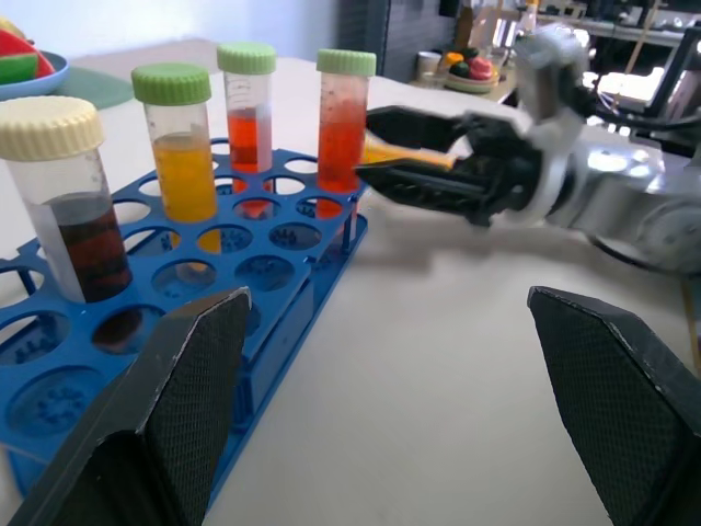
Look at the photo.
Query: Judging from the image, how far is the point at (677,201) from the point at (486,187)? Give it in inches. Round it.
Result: 5 in.
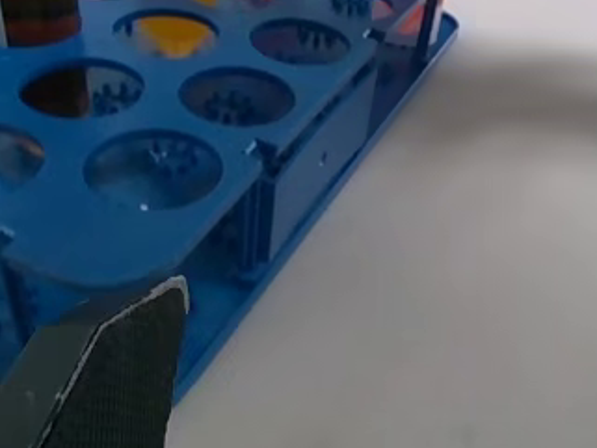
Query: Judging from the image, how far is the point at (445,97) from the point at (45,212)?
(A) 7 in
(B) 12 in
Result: A
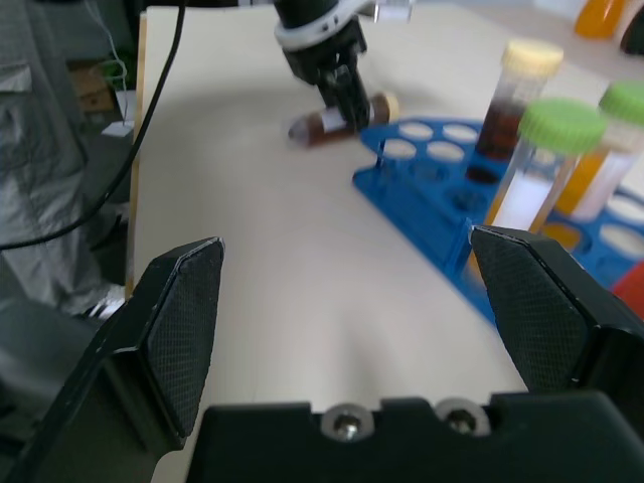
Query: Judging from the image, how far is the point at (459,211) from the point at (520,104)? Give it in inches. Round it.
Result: 3 in.
